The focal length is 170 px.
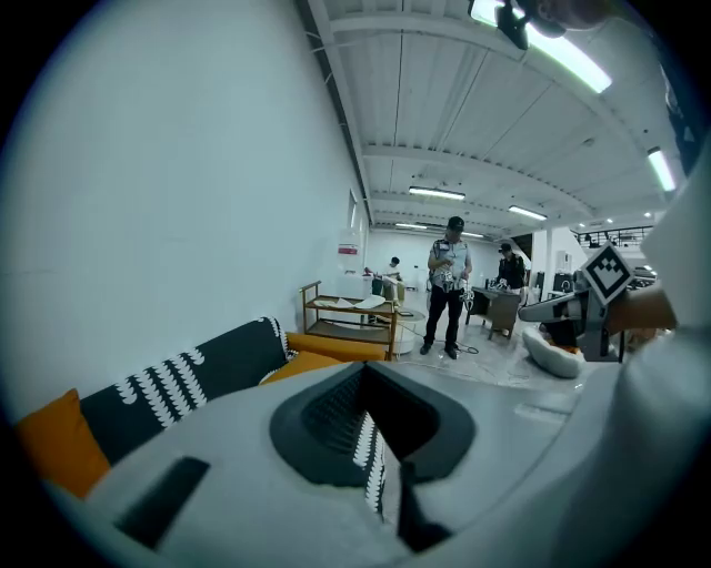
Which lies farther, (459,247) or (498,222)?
(498,222)

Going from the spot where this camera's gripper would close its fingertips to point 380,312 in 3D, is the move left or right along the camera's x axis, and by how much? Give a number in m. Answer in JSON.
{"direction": "right", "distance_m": 0.123}

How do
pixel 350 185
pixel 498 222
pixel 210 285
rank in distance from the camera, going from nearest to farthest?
pixel 210 285 → pixel 350 185 → pixel 498 222

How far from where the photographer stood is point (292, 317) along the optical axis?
46.25 inches

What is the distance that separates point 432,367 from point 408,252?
3.19 metres

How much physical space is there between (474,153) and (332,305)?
2.95 m

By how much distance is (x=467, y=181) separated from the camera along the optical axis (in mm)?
2657

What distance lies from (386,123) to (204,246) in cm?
244.1

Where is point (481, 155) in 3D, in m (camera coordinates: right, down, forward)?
(1.862, -1.900, 1.891)

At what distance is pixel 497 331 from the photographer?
248.0 cm

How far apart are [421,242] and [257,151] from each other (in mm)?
4123

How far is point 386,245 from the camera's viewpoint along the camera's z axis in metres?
4.27

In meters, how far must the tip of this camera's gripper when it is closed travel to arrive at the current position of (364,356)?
0.76

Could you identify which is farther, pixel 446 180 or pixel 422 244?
pixel 422 244

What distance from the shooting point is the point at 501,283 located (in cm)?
243.8

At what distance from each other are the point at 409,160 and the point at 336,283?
7.839ft

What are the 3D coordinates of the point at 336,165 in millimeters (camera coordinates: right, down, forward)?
(-289, -1340, 1752)

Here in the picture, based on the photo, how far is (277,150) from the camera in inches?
29.33

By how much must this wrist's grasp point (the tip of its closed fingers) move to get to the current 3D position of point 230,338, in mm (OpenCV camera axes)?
(-540, 194, 454)

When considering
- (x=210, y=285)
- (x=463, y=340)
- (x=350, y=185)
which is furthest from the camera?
(x=350, y=185)

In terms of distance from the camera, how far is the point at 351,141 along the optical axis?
204.4 centimetres

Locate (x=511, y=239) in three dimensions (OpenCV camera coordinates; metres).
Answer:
(4.437, -1.172, 3.872)

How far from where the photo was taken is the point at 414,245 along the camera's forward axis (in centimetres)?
417.7

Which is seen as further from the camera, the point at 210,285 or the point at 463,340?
the point at 463,340

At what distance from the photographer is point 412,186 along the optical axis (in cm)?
286.6

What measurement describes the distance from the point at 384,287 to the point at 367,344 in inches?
129.09

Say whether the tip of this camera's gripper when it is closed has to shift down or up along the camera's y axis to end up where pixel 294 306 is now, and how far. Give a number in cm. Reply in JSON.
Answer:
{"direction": "down", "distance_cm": 15.7}
